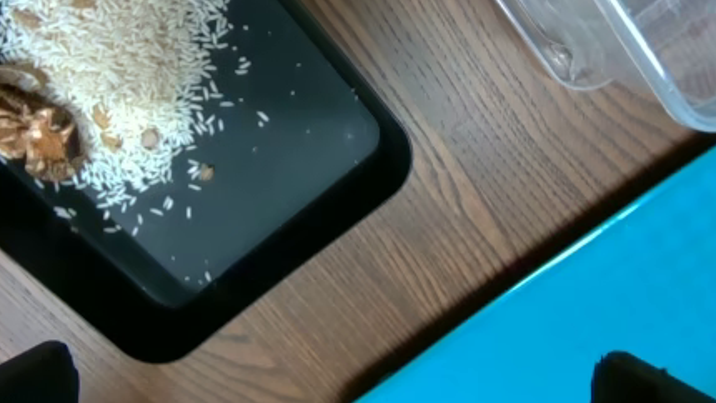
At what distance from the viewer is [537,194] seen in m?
0.313

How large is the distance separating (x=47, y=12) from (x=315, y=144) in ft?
0.476

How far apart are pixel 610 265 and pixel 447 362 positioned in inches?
4.55

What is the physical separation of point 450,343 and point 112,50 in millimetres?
253

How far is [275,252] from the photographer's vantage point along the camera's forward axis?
307 millimetres

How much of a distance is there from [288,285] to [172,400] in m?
0.113

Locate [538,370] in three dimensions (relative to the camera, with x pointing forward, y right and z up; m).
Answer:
(0.357, 0.116, -0.109)

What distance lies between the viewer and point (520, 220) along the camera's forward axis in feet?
1.045

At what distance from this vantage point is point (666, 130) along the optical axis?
305 mm

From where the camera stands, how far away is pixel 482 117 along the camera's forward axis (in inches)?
11.55

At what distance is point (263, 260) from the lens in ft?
1.011

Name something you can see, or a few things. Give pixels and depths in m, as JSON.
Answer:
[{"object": "bench", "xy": [470, 213], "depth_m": 0.314}]

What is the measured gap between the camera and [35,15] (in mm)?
249

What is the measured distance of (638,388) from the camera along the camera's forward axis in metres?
0.085

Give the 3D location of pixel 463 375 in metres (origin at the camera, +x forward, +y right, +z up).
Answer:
(0.353, 0.067, -0.111)

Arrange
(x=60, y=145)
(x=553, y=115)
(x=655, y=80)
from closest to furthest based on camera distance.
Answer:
(x=655, y=80) → (x=60, y=145) → (x=553, y=115)

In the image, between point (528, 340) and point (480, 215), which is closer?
point (480, 215)

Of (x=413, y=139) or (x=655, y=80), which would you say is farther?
(x=413, y=139)
